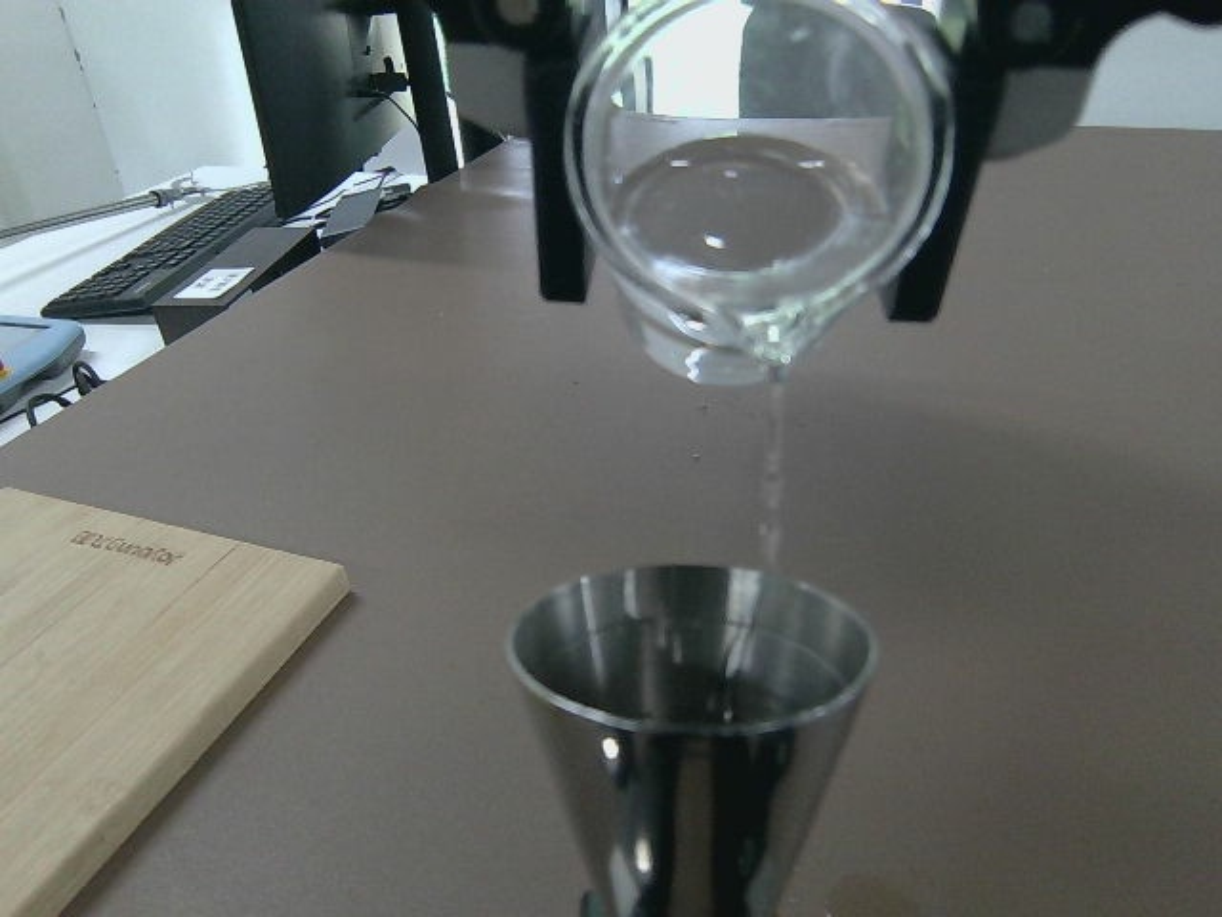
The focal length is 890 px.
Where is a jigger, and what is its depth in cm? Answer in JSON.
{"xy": [694, 692], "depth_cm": 13.2}
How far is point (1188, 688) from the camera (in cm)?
36.7
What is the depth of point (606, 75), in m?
0.117
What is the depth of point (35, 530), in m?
0.477
